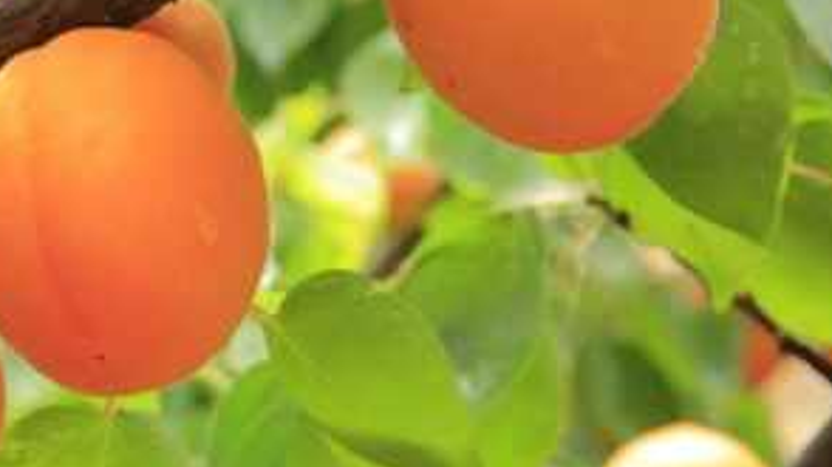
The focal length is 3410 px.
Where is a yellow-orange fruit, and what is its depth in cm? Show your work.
Pixel: (108, 210)
Edge pixels: (69, 35), (148, 386)
Apparent size = sqrt((148 - 69)**2 + (386 - 35)**2) = 360 px
Real size ~ 4.9 cm
Depth = focal length * real size / apparent size = 3410 * 4.9 / 360 = 46.4 cm
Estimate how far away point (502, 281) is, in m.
0.612
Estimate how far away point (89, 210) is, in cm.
45.5
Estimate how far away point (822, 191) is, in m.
0.567
